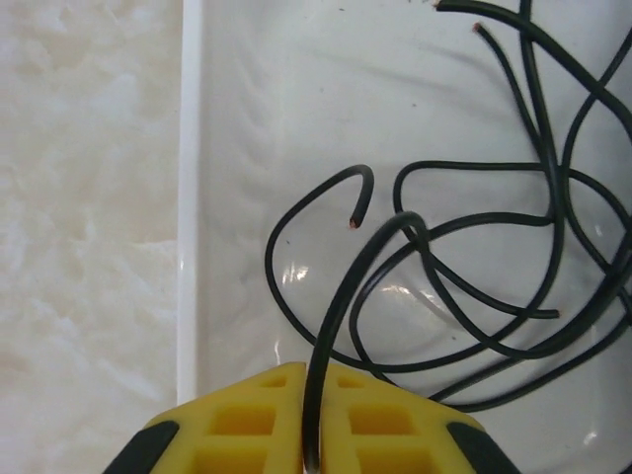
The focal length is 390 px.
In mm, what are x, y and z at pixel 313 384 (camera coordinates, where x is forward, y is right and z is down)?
(69, 1, 26)

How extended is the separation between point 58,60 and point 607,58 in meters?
0.230

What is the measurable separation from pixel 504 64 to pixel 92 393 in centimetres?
22.0

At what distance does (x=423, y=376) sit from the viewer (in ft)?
0.513

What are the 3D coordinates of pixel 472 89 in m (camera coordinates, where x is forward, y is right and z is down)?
(0.161, 0.068, -0.063)

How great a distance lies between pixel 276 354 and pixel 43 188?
0.403 feet

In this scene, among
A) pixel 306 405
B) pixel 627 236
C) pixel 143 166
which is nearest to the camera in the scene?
pixel 306 405

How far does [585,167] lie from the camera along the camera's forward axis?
0.156m

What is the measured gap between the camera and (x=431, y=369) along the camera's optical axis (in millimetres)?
156

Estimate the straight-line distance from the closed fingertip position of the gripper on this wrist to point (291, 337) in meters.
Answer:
0.065

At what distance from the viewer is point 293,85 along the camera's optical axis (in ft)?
0.535

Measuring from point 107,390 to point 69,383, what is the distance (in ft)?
0.053

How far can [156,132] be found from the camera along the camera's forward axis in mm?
167

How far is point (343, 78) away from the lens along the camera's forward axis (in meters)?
0.164

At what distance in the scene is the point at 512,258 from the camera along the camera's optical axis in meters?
0.156

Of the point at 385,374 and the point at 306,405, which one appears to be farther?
the point at 385,374

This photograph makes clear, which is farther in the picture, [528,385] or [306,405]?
[528,385]

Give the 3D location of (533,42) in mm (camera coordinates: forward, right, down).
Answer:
(159, 93, -82)

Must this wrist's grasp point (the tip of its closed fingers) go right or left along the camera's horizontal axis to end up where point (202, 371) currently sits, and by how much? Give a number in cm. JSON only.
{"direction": "left", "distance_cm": 2.8}

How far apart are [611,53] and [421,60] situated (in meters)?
0.073

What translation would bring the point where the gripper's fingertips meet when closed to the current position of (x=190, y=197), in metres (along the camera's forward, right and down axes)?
(0.006, -0.031, -0.045)

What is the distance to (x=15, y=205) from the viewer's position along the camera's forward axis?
16.6 centimetres

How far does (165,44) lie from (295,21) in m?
0.058

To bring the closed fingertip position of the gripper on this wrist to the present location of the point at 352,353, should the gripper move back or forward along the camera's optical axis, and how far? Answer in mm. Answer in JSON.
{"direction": "forward", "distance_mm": 64}

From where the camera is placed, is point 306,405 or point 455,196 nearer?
point 306,405

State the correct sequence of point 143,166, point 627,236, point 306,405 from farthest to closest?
point 143,166 → point 627,236 → point 306,405

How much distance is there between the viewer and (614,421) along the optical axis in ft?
0.501
